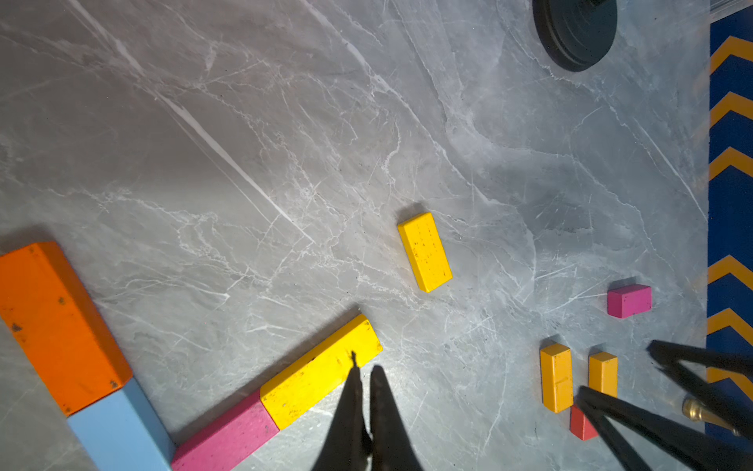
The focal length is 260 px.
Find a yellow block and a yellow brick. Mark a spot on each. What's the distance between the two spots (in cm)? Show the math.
Yellow block: pixel (291, 393), depth ≈ 19.1 cm
Yellow brick: pixel (555, 355), depth ≈ 28.1 cm
Difference across the image ≈ 25.6 cm
Depth difference = 28.1 − 19.1 = 9.0 cm
Straight-line distance = √(difference across the image² + depth difference²) = √(25.6² + 9.0²) = 27.1 cm
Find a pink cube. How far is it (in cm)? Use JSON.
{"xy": [628, 301], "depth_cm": 32.2}
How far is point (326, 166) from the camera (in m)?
0.209
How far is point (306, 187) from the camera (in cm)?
20.4
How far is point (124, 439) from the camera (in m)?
0.158
